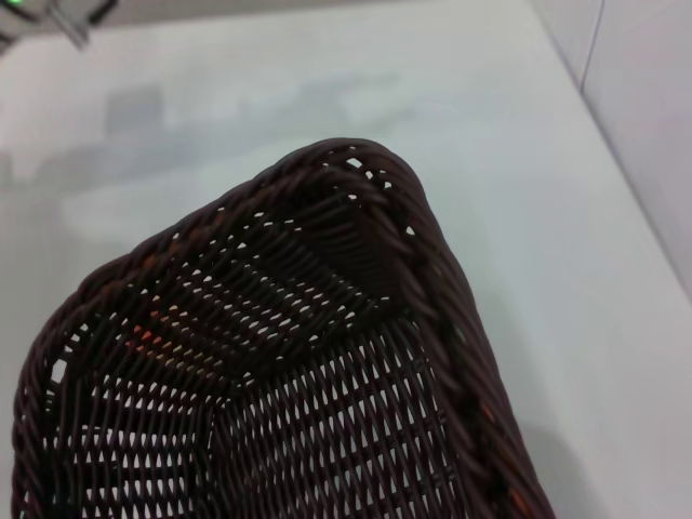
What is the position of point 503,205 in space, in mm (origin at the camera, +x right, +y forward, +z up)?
(112, 491, 41)

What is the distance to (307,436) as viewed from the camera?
35.7 cm

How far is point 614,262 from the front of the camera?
454mm

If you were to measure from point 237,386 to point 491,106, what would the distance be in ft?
1.09

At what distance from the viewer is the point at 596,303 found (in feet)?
1.42

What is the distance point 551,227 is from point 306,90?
0.26 metres

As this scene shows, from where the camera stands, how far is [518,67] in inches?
23.65

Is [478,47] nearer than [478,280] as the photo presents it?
No

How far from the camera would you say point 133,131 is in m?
0.57

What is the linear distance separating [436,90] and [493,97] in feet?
0.17

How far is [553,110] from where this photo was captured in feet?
1.83

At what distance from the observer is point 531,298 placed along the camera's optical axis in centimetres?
43.8

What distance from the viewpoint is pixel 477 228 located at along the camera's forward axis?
479 mm

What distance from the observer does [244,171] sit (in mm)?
531

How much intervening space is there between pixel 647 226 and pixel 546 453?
0.19 meters

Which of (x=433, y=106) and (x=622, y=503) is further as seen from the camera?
(x=433, y=106)

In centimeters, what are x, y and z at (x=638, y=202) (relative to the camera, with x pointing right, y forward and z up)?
(20.9, 48.3, 4.3)

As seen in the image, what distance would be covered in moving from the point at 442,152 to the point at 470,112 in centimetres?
5.7

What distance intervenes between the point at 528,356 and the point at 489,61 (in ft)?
1.03

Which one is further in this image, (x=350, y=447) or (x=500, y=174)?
(x=500, y=174)

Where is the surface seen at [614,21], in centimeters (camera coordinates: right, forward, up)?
(19.2, 48.6, 17.7)
